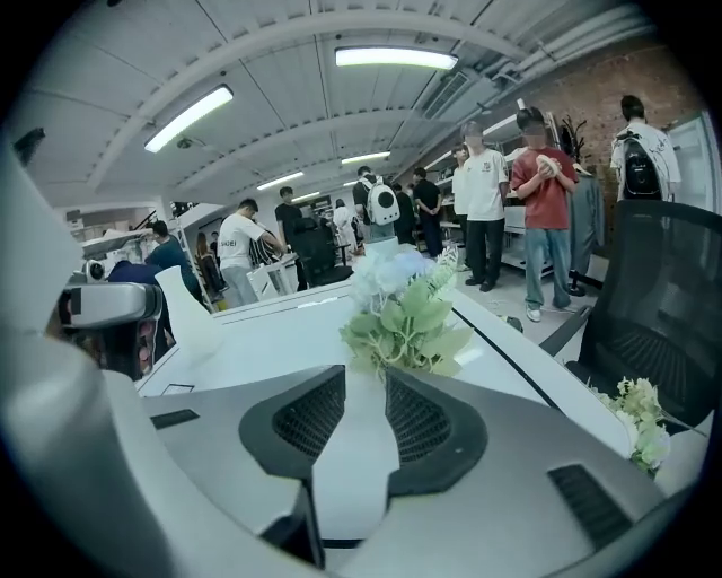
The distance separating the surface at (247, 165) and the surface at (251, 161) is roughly 150 mm.
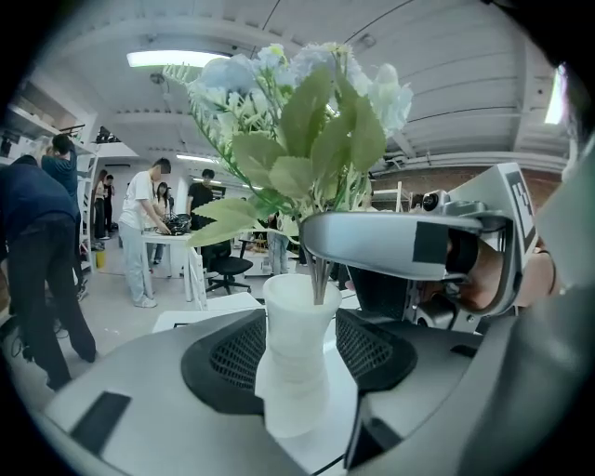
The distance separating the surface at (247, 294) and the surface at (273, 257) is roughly 1046 mm.
